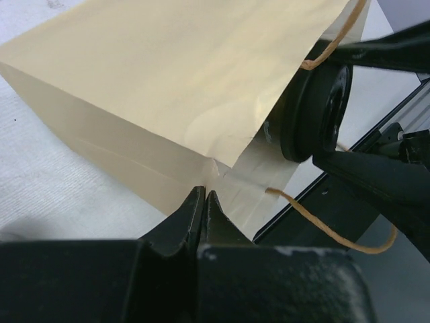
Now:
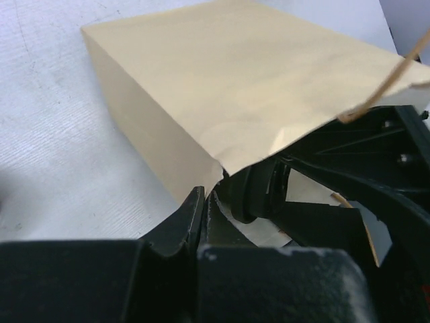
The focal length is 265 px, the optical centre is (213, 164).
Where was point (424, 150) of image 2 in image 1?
moved
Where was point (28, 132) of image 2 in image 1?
[60, 183]
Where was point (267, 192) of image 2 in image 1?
moved
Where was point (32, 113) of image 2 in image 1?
[63, 166]
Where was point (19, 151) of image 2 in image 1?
[51, 202]
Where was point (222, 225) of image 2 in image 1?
on the gripper
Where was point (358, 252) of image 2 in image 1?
moved
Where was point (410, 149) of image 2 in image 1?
moved
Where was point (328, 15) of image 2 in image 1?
hidden
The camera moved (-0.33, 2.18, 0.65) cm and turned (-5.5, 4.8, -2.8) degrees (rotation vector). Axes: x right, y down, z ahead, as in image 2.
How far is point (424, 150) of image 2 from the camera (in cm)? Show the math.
In image 1: it moved, so can't triangulate
Depth by eye ≈ 12.7 cm
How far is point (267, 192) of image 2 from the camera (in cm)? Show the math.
In image 1: it moved, so can't triangulate
Depth by eye ≈ 20.0 cm
